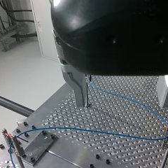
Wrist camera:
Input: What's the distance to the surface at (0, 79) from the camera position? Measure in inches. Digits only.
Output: 76.5
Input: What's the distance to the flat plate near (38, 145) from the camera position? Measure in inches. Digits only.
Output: 23.1
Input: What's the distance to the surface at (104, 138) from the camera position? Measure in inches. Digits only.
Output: 23.5
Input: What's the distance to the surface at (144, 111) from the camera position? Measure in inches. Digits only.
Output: 26.1
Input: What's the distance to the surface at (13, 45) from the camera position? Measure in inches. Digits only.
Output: 95.0
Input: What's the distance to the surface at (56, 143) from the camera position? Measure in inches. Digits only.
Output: 23.4
